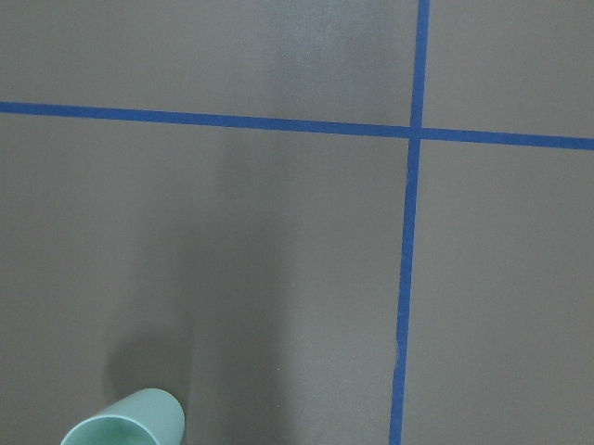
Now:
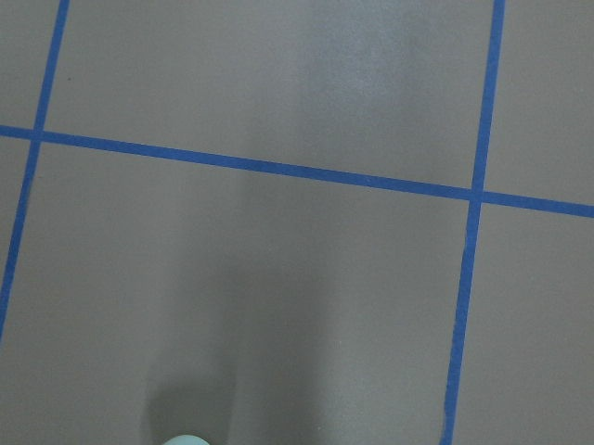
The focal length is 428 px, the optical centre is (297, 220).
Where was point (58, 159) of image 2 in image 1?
out of view
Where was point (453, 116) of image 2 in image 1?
[388, 56]
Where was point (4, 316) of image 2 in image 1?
out of view
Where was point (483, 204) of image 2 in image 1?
[422, 140]
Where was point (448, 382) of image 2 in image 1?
[399, 314]
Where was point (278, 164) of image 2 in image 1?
[220, 115]
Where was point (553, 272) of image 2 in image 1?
[492, 201]
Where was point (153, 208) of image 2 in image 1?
[98, 168]
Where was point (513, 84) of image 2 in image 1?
[445, 22]
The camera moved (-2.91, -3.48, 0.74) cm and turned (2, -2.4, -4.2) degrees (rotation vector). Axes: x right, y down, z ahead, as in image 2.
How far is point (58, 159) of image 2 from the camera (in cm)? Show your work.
In image 1: out of view, so can't triangulate
Depth by eye ≈ 39.6 cm
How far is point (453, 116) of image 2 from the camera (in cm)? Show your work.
In image 1: (388, 56)
Lens distortion: small
Corrected for the turn = (388, 56) rotated by (-2, 2.4, 4.2) degrees = (417, 79)
Disparity in y = 79 − 116 = -37 px
Pixels from centre = 79 − 220 = -141 px
Depth = (focal length × move down − pixels from centre × move ahead) ÷ disparity = (428 × (-3.48) − (-141) × 0.74) ÷ (-37) = (-1489.44 − (-104.34)) ÷ (-37) = -1385.1 ÷ (-37) = 37.4 cm
